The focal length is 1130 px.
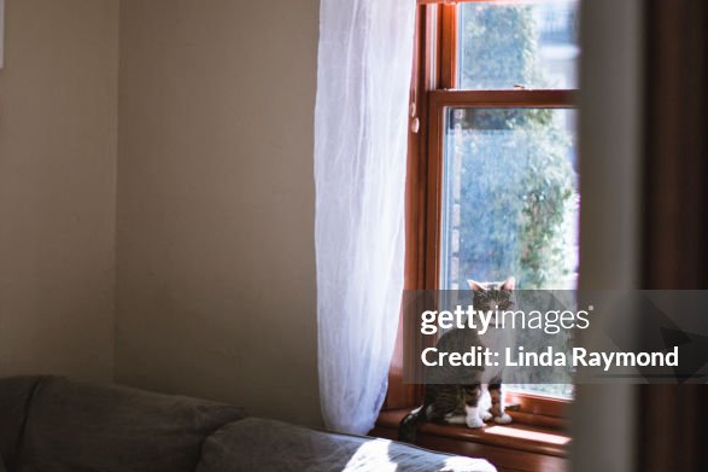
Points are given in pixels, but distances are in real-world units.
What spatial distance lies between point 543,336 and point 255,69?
4.40 feet

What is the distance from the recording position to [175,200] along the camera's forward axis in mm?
4210

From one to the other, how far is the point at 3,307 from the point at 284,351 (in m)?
1.14

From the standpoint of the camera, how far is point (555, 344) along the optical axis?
3408 millimetres

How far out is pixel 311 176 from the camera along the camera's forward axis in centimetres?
374

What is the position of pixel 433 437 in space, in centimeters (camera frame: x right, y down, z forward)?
(23, 60, 341)

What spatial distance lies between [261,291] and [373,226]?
0.69 m

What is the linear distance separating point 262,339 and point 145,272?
700mm

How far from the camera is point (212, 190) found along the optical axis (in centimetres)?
406

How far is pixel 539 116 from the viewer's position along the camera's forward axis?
3304mm

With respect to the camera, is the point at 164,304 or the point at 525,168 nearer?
the point at 525,168

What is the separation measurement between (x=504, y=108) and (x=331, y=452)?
1.12 meters

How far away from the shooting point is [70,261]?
4.35 meters

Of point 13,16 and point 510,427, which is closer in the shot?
point 510,427

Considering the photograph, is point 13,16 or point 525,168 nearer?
point 525,168

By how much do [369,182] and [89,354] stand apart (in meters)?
1.62

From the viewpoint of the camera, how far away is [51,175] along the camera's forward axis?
4.27 metres

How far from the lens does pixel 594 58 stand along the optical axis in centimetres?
56

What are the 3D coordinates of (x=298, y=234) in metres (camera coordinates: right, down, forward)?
(-0.19, 0.00, 3.78)

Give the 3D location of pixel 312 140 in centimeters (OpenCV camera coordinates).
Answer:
(-14, -31, 373)

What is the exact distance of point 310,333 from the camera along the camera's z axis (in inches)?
147
